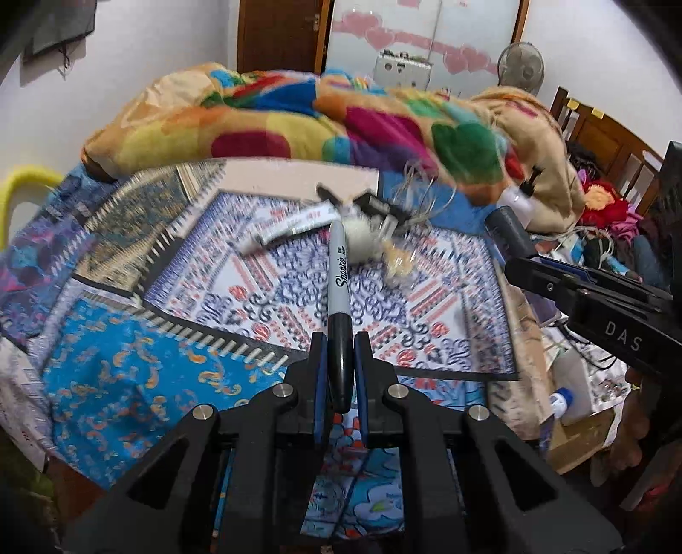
### For this image, is the camera closer to point <445, 147> or not, when compared with point <149, 352>?
no

### i need the depth for point <374, 142>
Use inches. Number only.
15.2

### Which is the more faraway one, point <152, 370> or point <247, 286>?
point <247, 286>

### At what distance from the camera does point <142, 365> appear, in inches? Number only.
5.8

### Depth to point <391, 232>, please. Use inches. Number only.
9.4

### What is the Euclidean distance between point <149, 352> and point <391, 232>, in inches? Number only.
9.1

